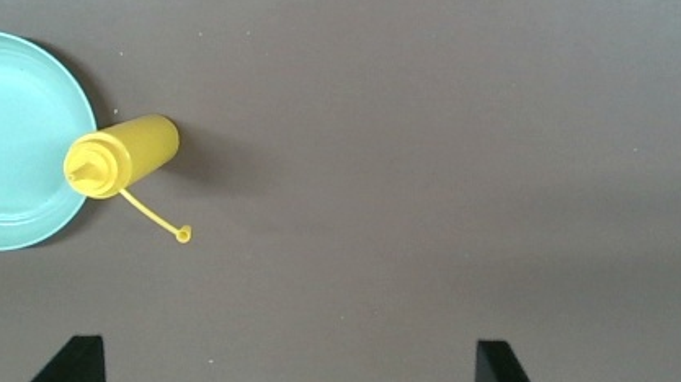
pre-approach end effector alignment for the yellow squeeze bottle near [113, 157]: Left: 141mm / up: 5mm
